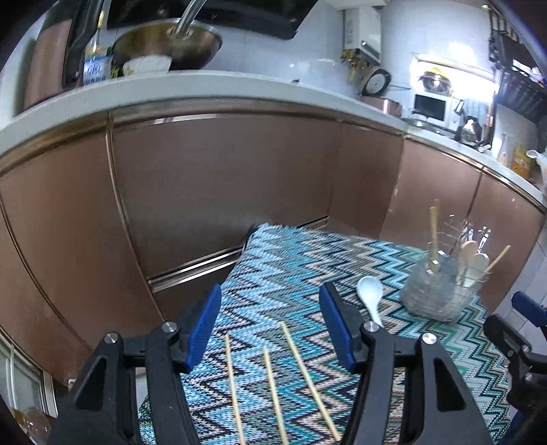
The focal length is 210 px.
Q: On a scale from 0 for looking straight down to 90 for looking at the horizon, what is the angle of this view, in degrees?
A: 60
